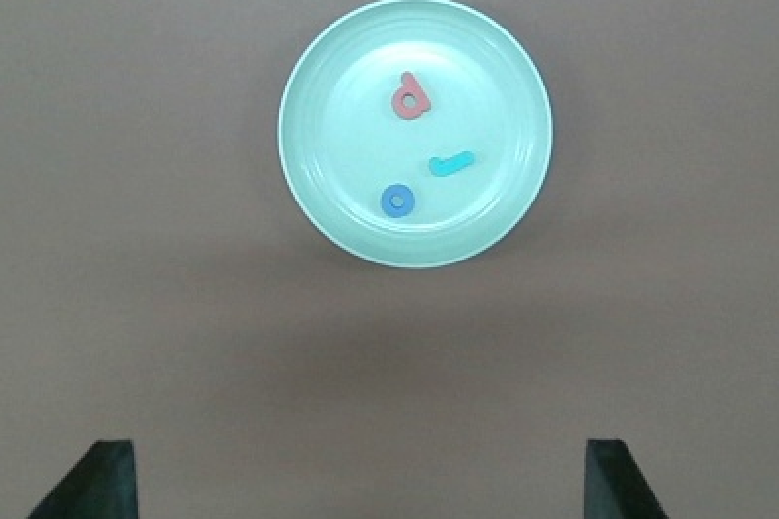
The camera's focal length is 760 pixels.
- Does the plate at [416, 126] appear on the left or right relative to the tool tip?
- Right
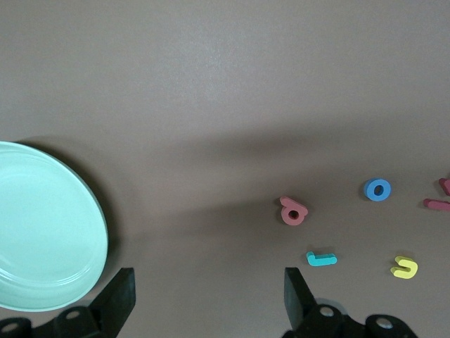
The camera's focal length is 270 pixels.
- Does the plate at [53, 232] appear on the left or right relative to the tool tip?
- Left
